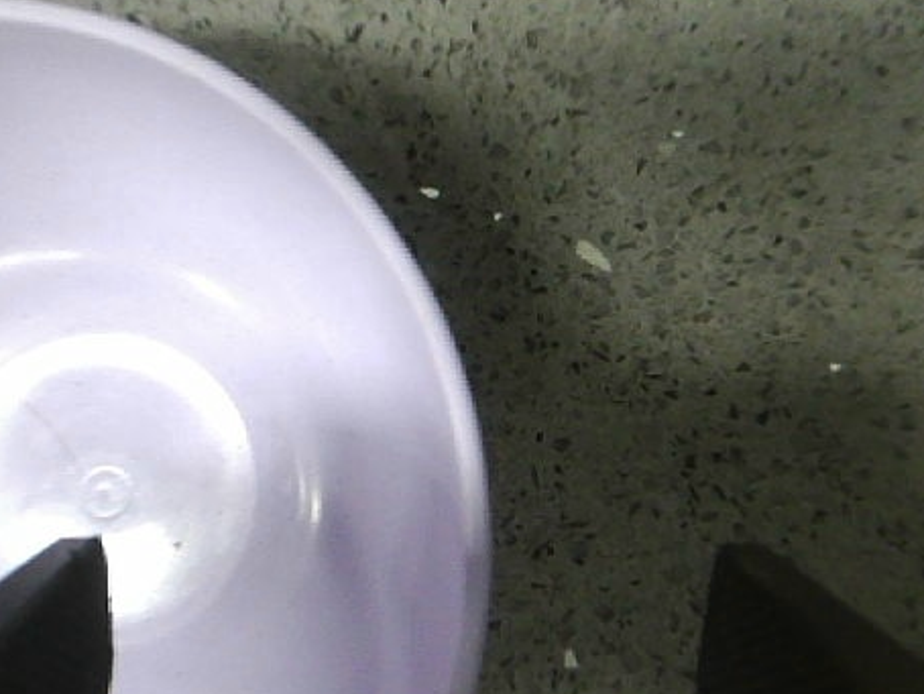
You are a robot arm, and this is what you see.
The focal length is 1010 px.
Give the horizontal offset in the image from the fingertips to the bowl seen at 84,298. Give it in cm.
5.4 centimetres left

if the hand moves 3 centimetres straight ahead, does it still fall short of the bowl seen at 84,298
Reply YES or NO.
YES

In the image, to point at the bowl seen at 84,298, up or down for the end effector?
up

